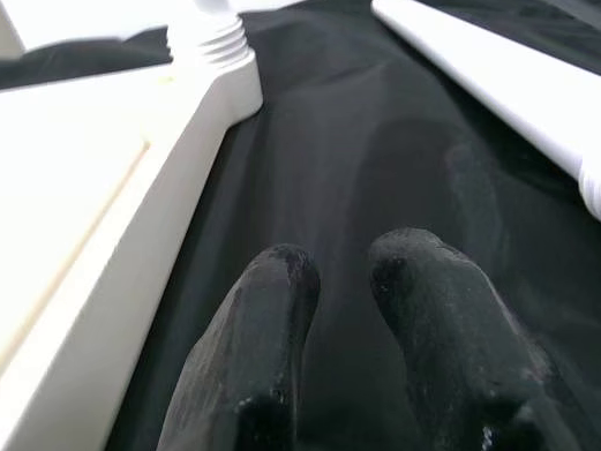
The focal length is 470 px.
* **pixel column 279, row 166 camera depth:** 9 inches
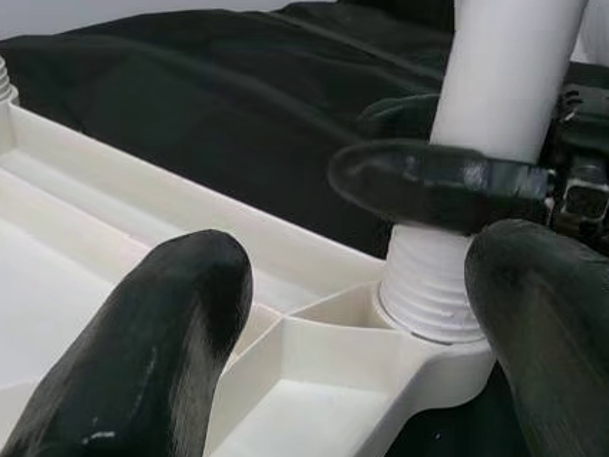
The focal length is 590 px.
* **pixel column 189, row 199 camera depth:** 11 inches
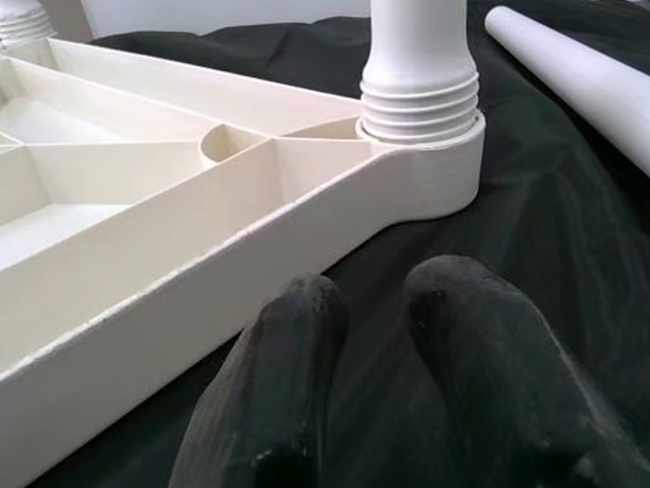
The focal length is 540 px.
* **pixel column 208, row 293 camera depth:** 6 inches
